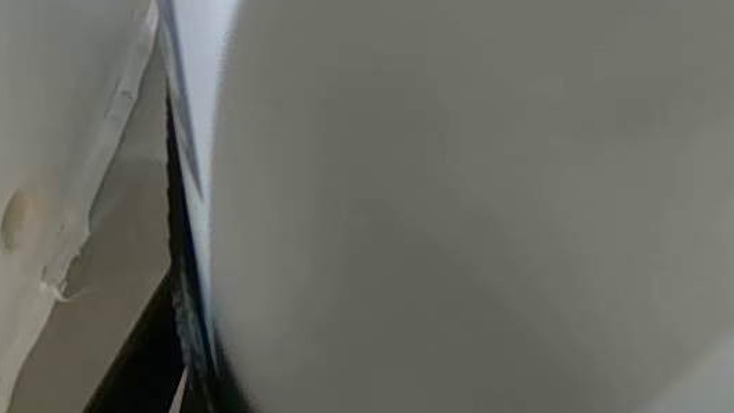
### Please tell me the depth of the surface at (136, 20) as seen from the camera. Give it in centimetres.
about 28.5 centimetres

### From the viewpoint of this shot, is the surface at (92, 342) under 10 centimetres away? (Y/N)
N

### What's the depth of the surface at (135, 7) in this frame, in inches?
about 11.2 inches

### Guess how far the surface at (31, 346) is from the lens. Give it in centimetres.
about 24.5 centimetres

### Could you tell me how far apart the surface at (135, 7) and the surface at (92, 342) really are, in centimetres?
about 10.6 centimetres

